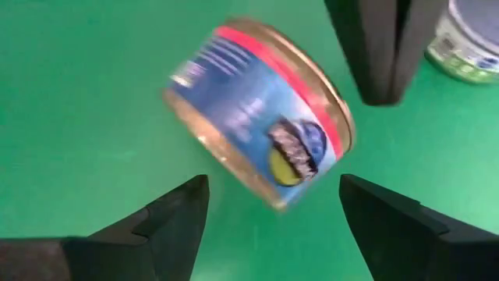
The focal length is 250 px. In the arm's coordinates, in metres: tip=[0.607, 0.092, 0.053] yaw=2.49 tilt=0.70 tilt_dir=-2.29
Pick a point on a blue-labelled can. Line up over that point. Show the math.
Blue-labelled can: pixel (257, 117)
Going straight down, the gripper lands at: (277, 184)
Gap right in the picture ~ -0.012 m
Gap up in the picture ~ 0.014 m
Picture right, in the arm's axes = (cos(yaw), sin(yaw)) = (cos(2.49), sin(2.49)) = (-0.795, 0.606)
Picture up, in the arm's axes = (-sin(yaw), cos(yaw)) = (-0.606, -0.795)
Move = gap right * picture right + gap up * picture up = -0.012 * (-0.795, 0.606) + 0.014 * (-0.606, -0.795) = (0.001, -0.018) m
Goal = tip + move = (0.607, 0.092) + (0.001, -0.018) = (0.608, 0.074) m
Distance to move = sqrt(0.001**2 + (-0.018)**2) = 0.018 m
Lined up before the move (within 0.02 m)? 0.018 < 0.02, so yes
